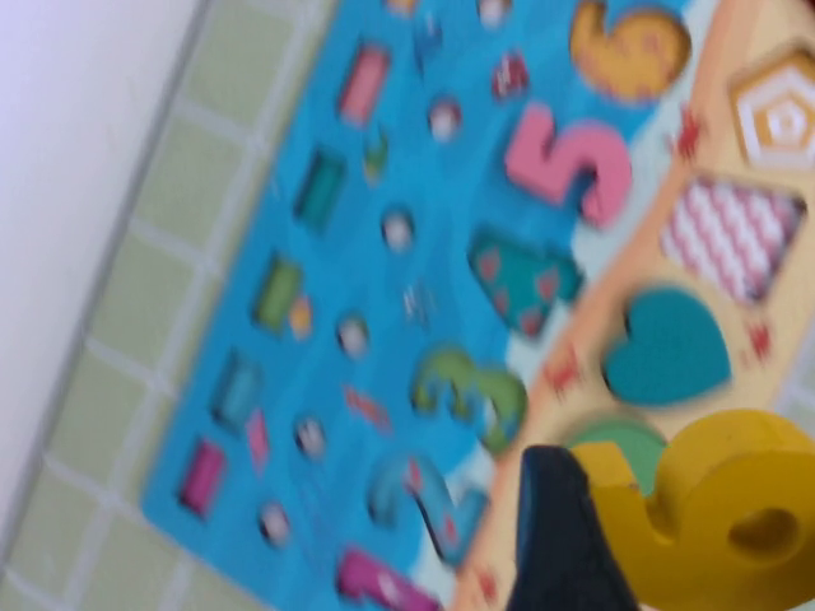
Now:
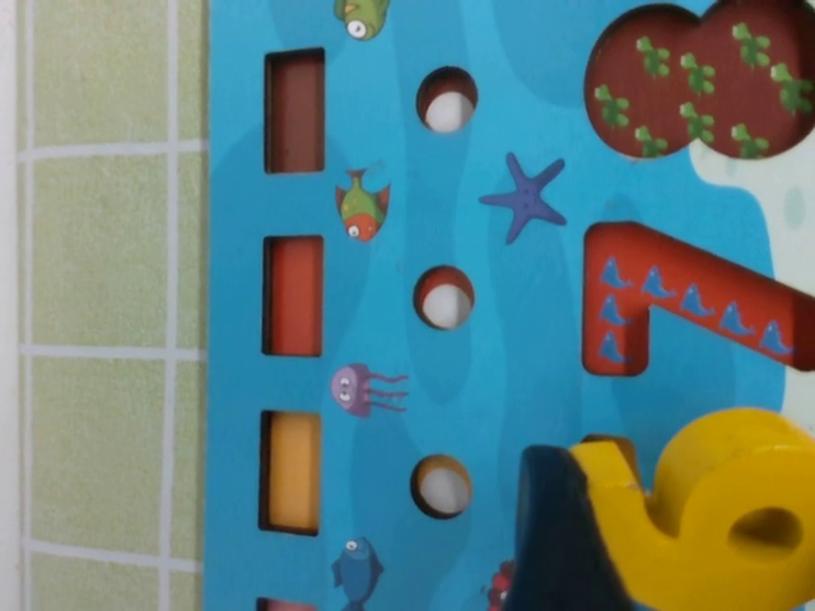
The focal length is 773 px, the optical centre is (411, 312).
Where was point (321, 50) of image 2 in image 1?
out of view
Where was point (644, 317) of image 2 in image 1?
out of view
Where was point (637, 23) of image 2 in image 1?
out of view
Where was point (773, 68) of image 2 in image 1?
out of view
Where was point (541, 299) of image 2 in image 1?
out of view
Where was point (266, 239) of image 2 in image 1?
out of view
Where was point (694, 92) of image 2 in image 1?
out of view
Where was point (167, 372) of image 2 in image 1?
out of view
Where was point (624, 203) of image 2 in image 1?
out of view
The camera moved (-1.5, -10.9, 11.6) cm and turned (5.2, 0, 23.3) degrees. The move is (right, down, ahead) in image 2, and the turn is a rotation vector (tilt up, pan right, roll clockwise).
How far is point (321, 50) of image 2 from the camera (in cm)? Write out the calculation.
Same point in image 1: out of view, so can't triangulate
Depth by eye ~ 15.7 cm
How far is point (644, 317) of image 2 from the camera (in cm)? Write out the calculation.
Same point in image 1: out of view, so can't triangulate
Depth by eye ~ 13.6 cm
